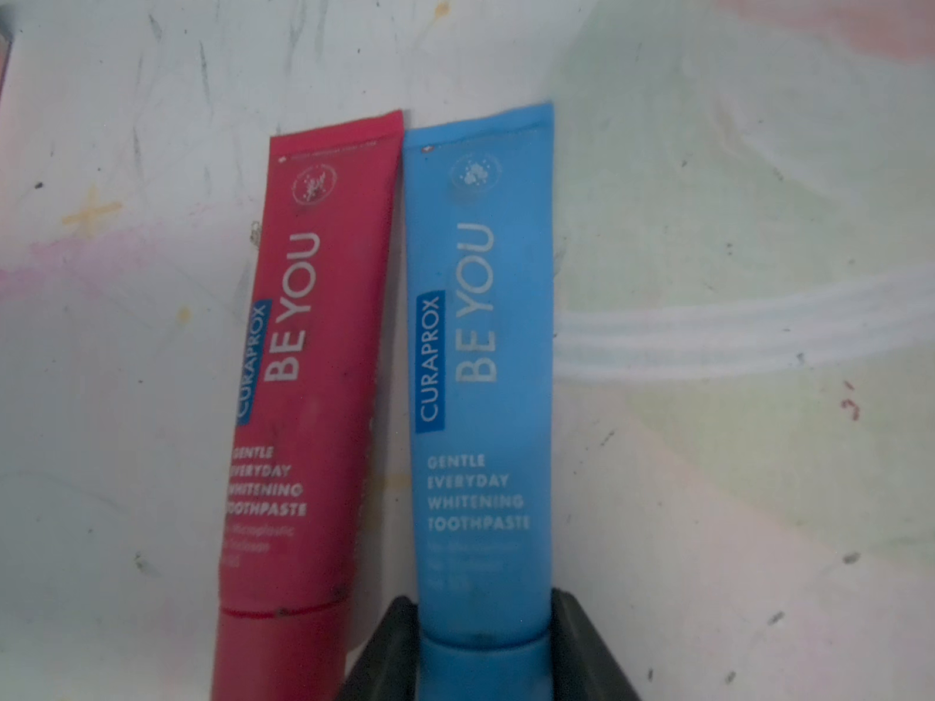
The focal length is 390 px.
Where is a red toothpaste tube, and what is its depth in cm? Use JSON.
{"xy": [308, 377], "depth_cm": 10.0}
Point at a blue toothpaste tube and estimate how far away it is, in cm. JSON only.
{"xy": [479, 377], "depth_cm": 9.1}
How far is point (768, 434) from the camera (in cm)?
10.2
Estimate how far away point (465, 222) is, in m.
0.100
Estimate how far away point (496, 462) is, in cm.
8.6
